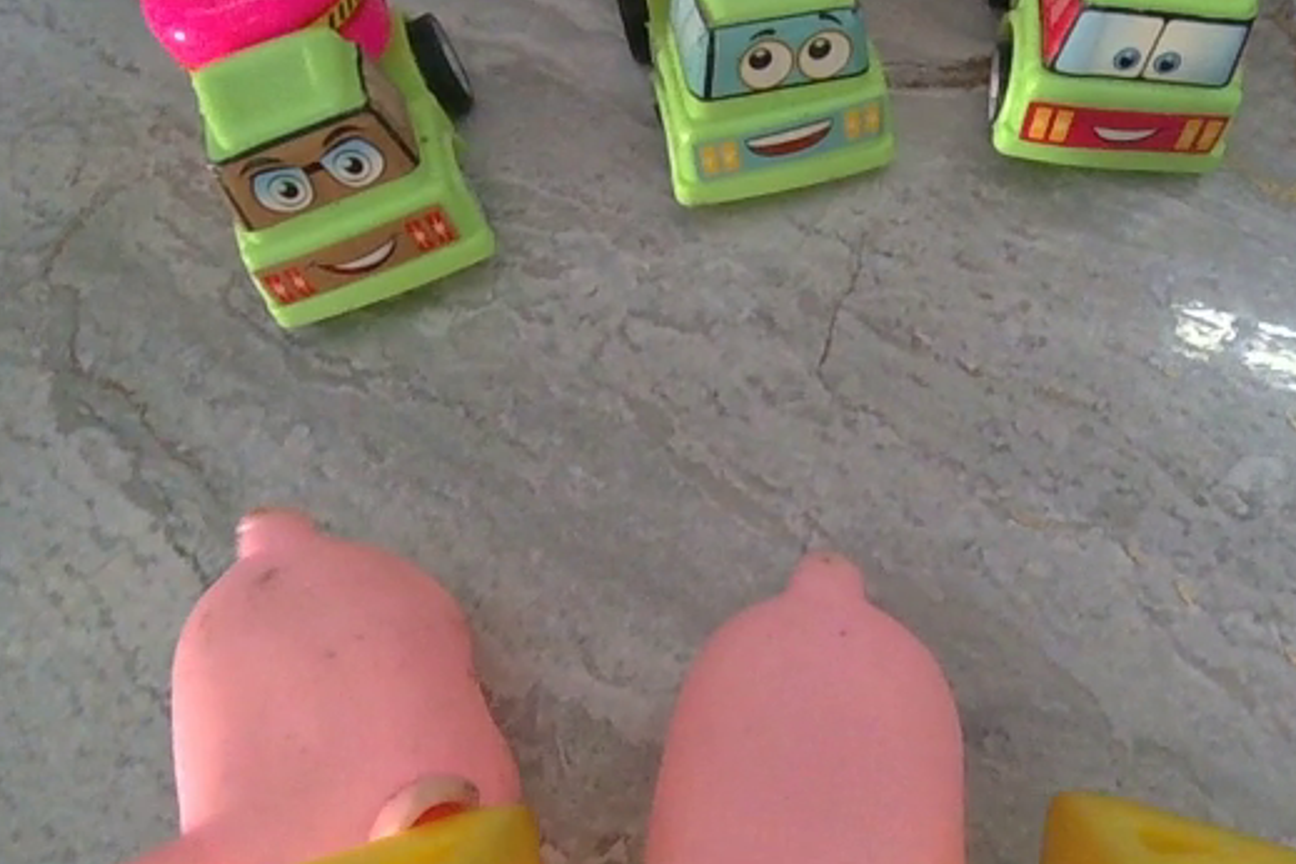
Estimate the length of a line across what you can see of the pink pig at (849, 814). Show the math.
Actual span ≈ 2.8 cm
Edge pixels: (649, 836), (961, 802)
Span in pixels = √((961 − 649)² + (836 − 802)²) = 314 px
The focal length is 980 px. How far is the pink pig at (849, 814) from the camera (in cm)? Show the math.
Depth = focal length × actual span / span in pixels = 980 × 2.8 / 314 = 8.7 cm
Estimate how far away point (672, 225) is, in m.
0.134
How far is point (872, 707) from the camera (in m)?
0.090
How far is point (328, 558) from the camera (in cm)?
9.9
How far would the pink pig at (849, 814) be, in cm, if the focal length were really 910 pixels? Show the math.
Depth = focal length × actual span / span in pixels = 910 × 2.8 / 314 = 8.1 cm
